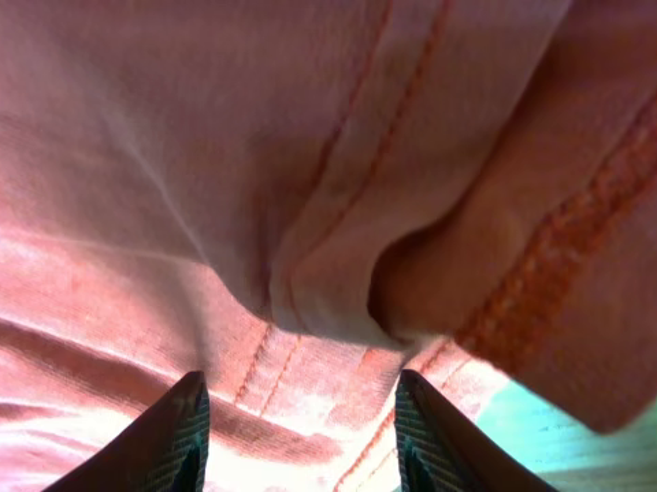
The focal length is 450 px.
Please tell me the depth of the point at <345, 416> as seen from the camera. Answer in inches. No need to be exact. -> approx. 4 in
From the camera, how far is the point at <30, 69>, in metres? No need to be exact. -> approx. 0.06 m
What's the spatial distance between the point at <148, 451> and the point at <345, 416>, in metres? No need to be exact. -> approx. 0.05 m
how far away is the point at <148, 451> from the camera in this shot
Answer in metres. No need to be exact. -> approx. 0.06 m
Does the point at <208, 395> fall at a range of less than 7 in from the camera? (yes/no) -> yes
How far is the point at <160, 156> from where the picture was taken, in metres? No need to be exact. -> approx. 0.06 m
